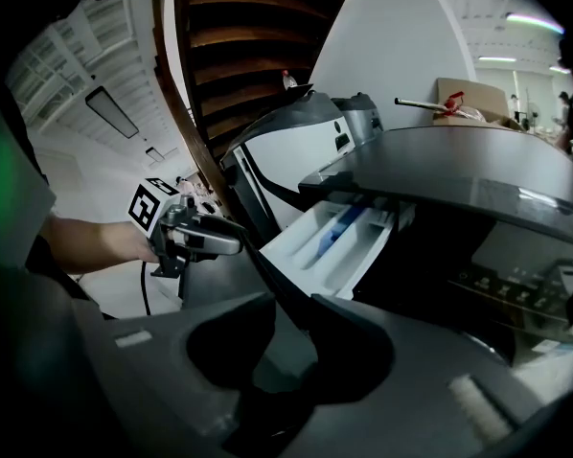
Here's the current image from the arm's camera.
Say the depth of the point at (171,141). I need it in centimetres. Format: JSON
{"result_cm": 293.4}
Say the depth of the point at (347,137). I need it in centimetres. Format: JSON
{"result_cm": 56.7}
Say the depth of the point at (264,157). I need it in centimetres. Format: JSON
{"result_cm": 53.4}
